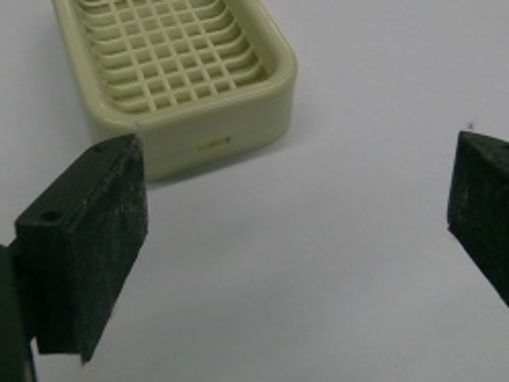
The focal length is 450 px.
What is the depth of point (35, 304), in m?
0.07
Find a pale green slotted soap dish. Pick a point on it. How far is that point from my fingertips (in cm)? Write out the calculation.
Where the fingertips would meet: at (292, 161), depth ≈ 11.2 cm
Pale green slotted soap dish: at (183, 64), depth ≈ 20.0 cm
Ahead = object depth - fingertip depth = 20.0 - 11.2 = 8.8 cm
Right of the fingertips ≈ -4.1 cm
Down from the fingertips ≈ -3.8 cm
Straight-line distance = sqrt(ahead^2 + right^2 + down^2) = sqrt(8.8^2 + (-4.1)^2 + (-3.8)^2) = 10.4 cm
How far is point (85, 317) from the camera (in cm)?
7.0
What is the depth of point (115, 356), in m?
0.14
